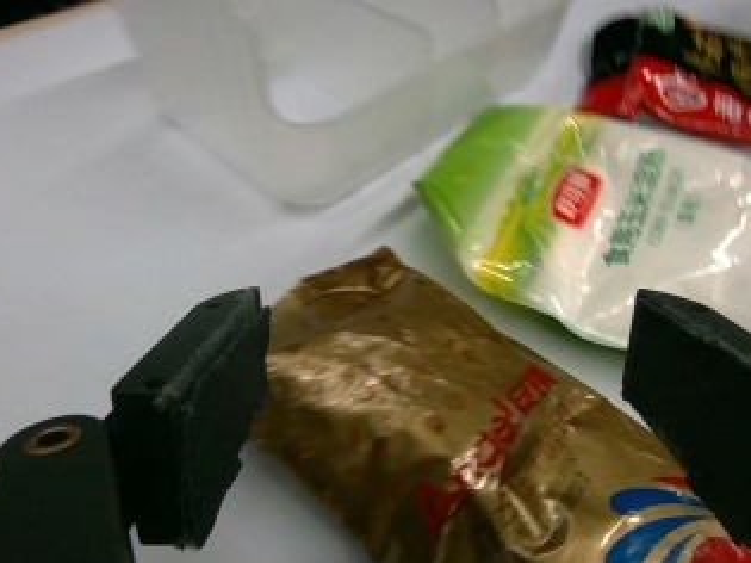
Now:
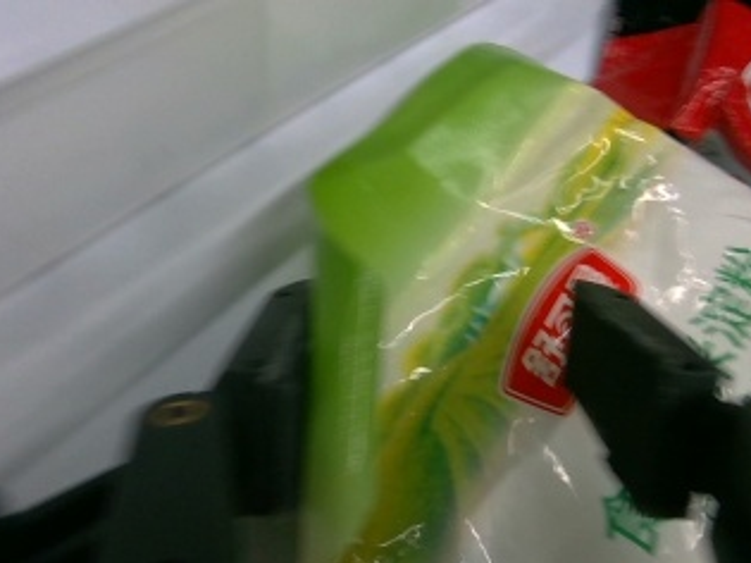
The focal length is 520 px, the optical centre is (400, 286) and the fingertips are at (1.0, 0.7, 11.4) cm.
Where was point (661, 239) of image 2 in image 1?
[607, 157]
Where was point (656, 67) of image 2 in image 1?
[610, 93]
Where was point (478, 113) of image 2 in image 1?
[498, 130]
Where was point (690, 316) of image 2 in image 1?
[627, 181]
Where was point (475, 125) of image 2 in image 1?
[500, 134]
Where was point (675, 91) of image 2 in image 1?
[620, 99]
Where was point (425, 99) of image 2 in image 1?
[471, 130]
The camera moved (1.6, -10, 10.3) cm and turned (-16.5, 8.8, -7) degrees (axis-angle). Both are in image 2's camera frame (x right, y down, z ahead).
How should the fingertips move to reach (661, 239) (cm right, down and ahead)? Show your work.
Match in image 1: (607, 157)
Lens distortion: small
With the camera's turn undone = (607, 157) rotated by (16.5, -8.8, 7) degrees = (561, 18)
Shift in y = 18 − 239 = -221 px
Pixels from centre = 18 − 286 = -268 px
Depth = (focal length × move down − pixels from centre × move ahead) / shift = (520 × (-10) − (-268) × 10.3) / (-221) = (-5200 − (-2760.4)) / (-221) = -2439.6 / (-221) = 11.0 cm
Right of the camera = (x − centre x) × depth / focal length = (661 − 400) × 11.0 / 520 = 5.5 cm
Down from the camera = (y − centre y) × depth / focal length = (239 − 286) × 11.0 / 520 = -1.0 cm
From the fingertips = (right, down, depth) − fingertips = (5.5, -1.0, 11.0) − (1.0, 0.7, 11.4) = (4.5, -1.7, -0.4) cm
Is that point where the fingertips would close? maybe
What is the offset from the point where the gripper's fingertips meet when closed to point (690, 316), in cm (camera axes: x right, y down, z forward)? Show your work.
Match in image 1: (627, 181)
Lens distortion: small
With the camera's turn undone = (627, 181) rotated by (16.5, -8.8, 7) degrees = (574, 49)
Shift in y = 49 − 316 = -267 px
Pixels from centre = 49 − 286 = -237 px
Depth = (focal length × move down − pixels from centre × move ahead) / shift = (520 × (-10) − (-237) × 10.3) / (-267) = (-5200 − (-2441.1)) / (-267) = -2758.9 / (-267) = 10.3 cm
Right of the camera = (x − centre x) × depth / focal length = (690 − 400) × 10.3 / 520 = 5.7 cm
Down from the camera = (y − centre y) × depth / focal length = (316 − 286) × 10.3 / 520 = 0.6 cm
From the fingertips = (right, down, depth) − fingertips = (5.7, 0.6, 10.3) − (1.0, 0.7, 11.4) = (4.7, -0.1, -1.1) cm
Is that point where the fingertips would close? maybe
